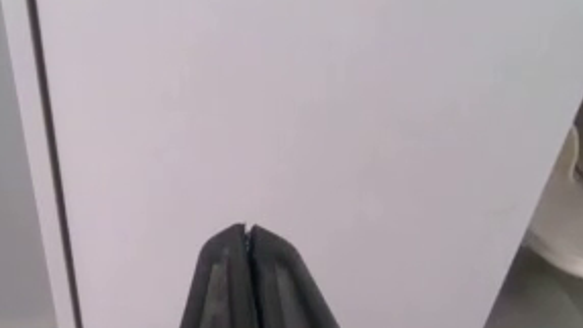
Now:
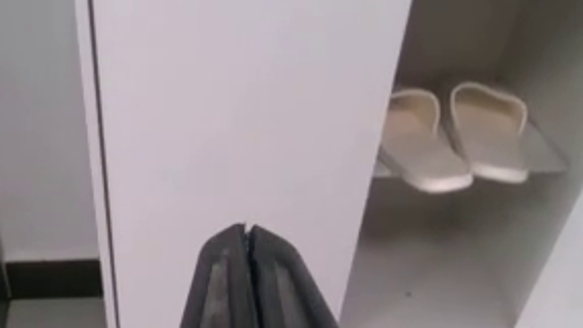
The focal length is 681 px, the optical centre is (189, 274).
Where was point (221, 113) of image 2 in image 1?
[268, 170]
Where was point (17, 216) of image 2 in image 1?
out of view
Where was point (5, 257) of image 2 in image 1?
out of view
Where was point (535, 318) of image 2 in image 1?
out of view
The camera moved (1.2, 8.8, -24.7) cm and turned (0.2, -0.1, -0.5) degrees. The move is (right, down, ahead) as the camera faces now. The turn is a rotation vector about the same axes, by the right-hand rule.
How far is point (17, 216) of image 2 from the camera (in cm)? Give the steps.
In image 1: out of view, so can't triangulate
Estimated depth ≈ 96.8 cm
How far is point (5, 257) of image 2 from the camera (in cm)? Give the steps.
In image 1: out of view, so can't triangulate
Estimated depth ≈ 101.1 cm
